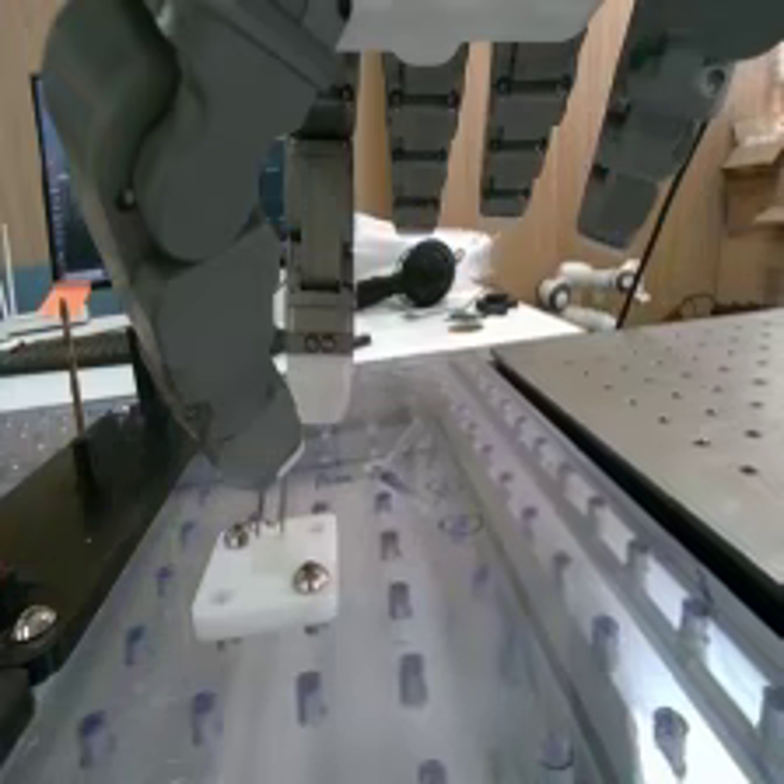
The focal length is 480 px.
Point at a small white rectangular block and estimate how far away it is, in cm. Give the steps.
Pixel: (229, 603)
Edge pixels: (196, 592), (337, 564)
Apparent size = √((337 − 196)² + (592 − 564)²) = 144 px
Physical size ≈ 4.0 cm
Depth = focal length × physical size ÷ apparent size = 480 × 4.0 ÷ 144 = 13.3 cm
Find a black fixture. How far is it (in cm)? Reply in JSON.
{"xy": [131, 509], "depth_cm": 18.3}
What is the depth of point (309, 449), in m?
0.237
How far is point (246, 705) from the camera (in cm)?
11.2
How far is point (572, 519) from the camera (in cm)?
16.6
